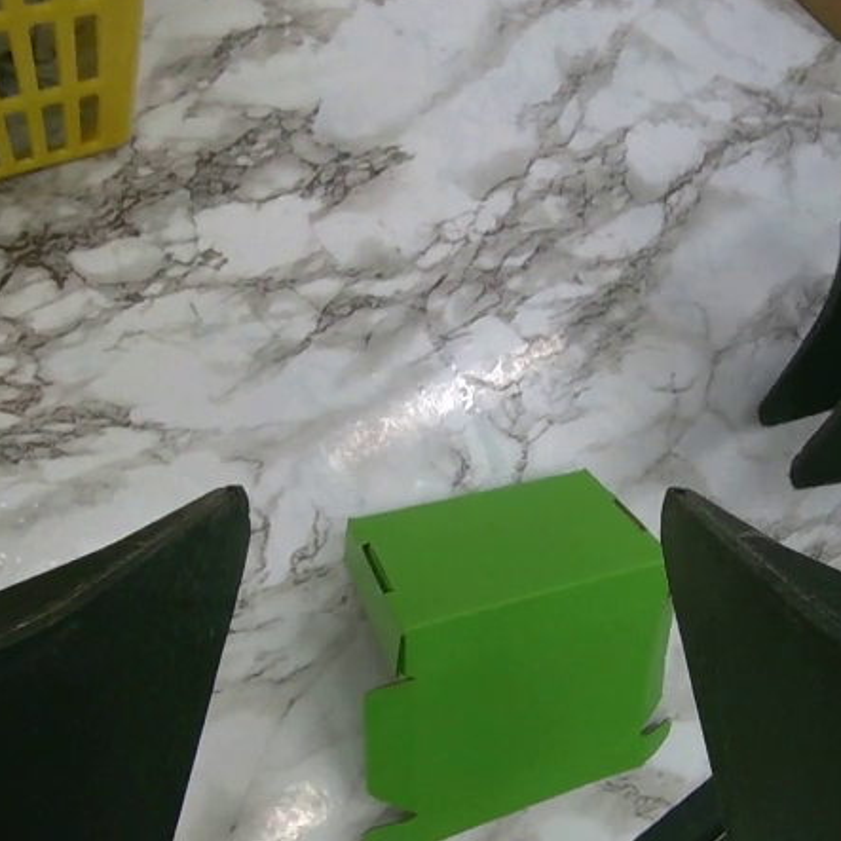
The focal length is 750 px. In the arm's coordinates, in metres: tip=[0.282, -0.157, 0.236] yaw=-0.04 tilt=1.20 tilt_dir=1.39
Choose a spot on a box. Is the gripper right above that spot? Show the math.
Box: at (513, 600)
Where the gripper would land: (315, 580)
Error right in the picture ≈ 0.068 m
Error up in the picture ≈ -0.012 m
Picture right, in the arm's axes = (cos(yaw), sin(yaw)) = (cos(-0.04), sin(-0.04)) = (0.999, -0.040)
Picture up, in the arm's axes = (-sin(yaw), cos(yaw)) = (0.040, 0.999)
Move = error right · picture right + error up · picture up = 0.068 · (0.999, -0.040) + (-0.012) · (0.040, 0.999) = (0.067, -0.015) m
New position = tip + move = (0.282, -0.157) + (0.067, -0.015) = (0.349, -0.172) m
Distance to move = √(0.067² + (-0.015)²) = 0.069 m
Lined up (within 0.02 m)? 0.069 ≥ 0.02, so no
